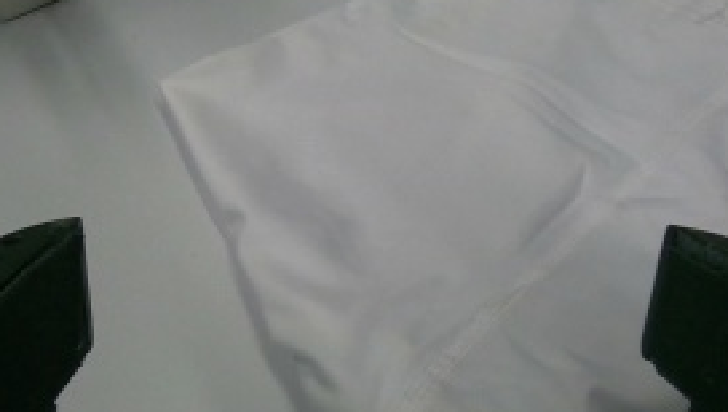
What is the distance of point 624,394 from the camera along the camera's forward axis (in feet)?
0.511

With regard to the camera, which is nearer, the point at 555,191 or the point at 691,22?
the point at 555,191

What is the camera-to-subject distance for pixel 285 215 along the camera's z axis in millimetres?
207

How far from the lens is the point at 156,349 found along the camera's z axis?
185mm

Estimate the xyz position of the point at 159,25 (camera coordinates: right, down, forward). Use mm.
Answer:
(-111, -98, 302)

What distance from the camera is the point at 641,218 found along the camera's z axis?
191 millimetres

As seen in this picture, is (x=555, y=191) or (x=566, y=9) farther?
(x=566, y=9)

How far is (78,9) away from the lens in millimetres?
320

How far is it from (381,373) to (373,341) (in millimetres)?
10

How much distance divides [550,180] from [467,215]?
0.031 m

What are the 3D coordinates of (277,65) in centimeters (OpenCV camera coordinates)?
(-4.0, -6.4, 26.0)

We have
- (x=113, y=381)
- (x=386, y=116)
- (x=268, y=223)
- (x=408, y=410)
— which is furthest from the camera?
(x=386, y=116)

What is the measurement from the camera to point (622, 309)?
6.70 inches

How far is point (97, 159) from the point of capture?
0.243m

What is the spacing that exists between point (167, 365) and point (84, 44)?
20.1 centimetres

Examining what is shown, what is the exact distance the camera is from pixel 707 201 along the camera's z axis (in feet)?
0.626

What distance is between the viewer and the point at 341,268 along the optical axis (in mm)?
189

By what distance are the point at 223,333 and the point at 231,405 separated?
0.96 inches

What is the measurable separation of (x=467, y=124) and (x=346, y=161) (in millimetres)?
48

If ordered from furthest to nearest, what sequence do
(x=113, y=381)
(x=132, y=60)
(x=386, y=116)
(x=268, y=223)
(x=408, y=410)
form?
(x=132, y=60) → (x=386, y=116) → (x=268, y=223) → (x=113, y=381) → (x=408, y=410)

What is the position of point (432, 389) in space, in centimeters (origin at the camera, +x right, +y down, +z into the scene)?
(1.8, 4.9, 15.9)

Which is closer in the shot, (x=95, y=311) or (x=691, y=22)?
(x=95, y=311)

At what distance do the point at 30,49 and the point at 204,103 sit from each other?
5.15 inches
